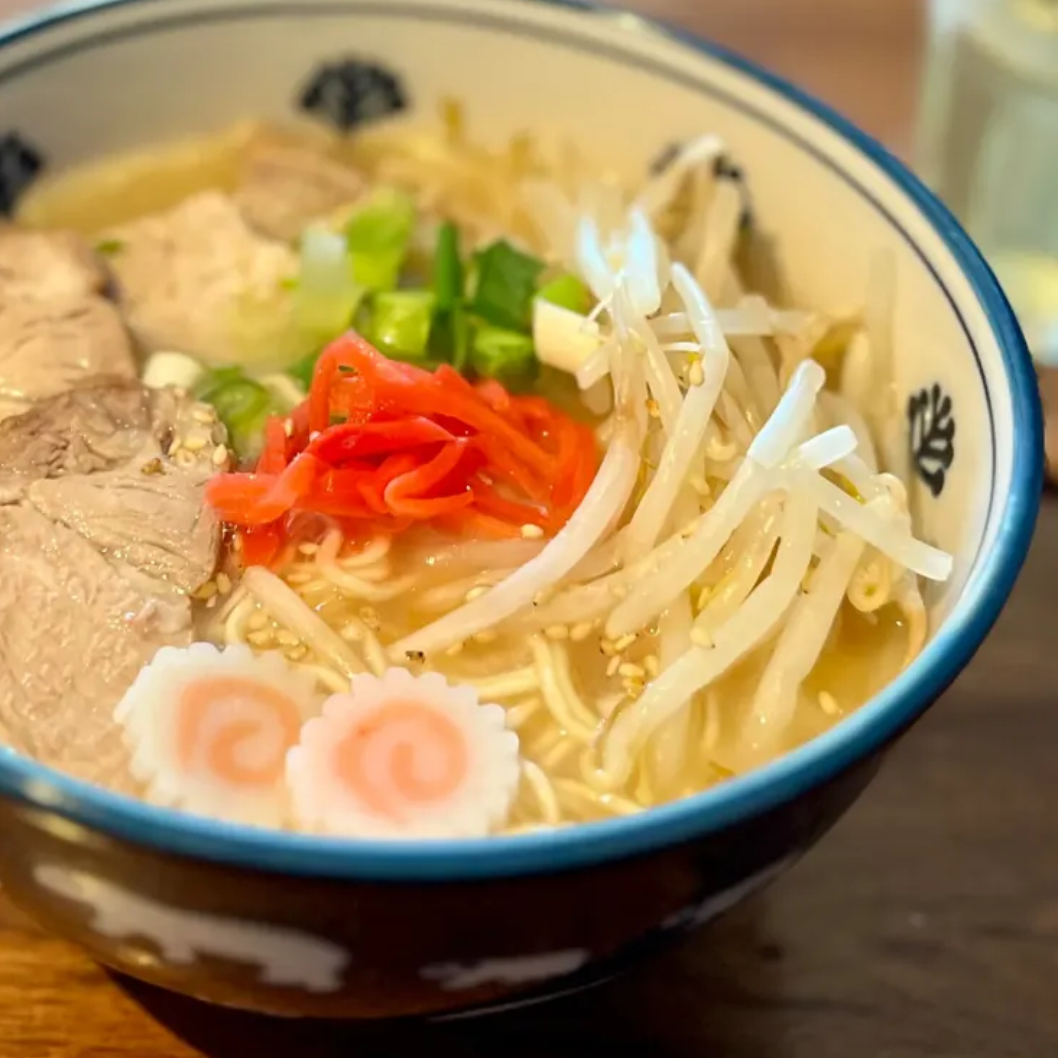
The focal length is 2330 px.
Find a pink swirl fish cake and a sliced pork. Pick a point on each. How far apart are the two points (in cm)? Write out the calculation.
Pink swirl fish cake: at (405, 762), depth ≈ 31.6 cm
Sliced pork: at (55, 571), depth ≈ 34.7 cm
Offset in the image plane ≈ 5.7 cm
Depth offset = 34.7 − 31.6 = 3.1 cm
Total distance = √(offset in the image plane² + depth offset²) = √(5.7² + 3.1²) = 6.5 cm
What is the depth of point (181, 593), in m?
0.34
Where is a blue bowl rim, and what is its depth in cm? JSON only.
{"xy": [349, 852], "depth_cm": 26.8}
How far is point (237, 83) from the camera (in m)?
0.43
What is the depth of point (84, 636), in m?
0.34
